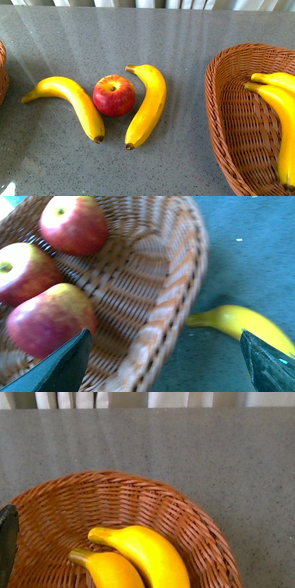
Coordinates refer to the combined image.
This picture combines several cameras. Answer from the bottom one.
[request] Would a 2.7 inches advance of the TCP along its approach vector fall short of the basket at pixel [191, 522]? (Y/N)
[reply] Y.
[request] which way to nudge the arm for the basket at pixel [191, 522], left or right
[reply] My answer: right.
